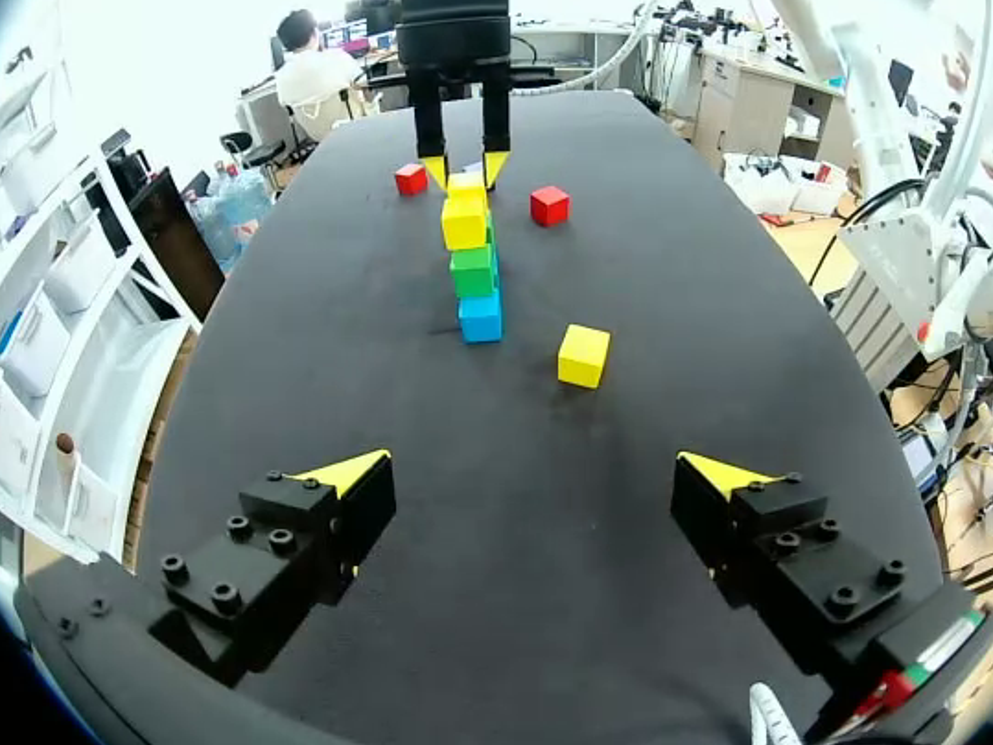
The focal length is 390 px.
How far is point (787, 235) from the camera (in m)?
1.696
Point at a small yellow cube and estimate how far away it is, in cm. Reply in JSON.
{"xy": [463, 183], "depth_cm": 31.0}
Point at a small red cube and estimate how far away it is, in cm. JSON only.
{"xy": [548, 201], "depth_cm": 40.1}
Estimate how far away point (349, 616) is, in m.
0.170
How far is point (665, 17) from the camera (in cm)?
179.4
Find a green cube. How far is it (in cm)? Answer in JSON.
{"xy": [470, 266], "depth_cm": 28.7}
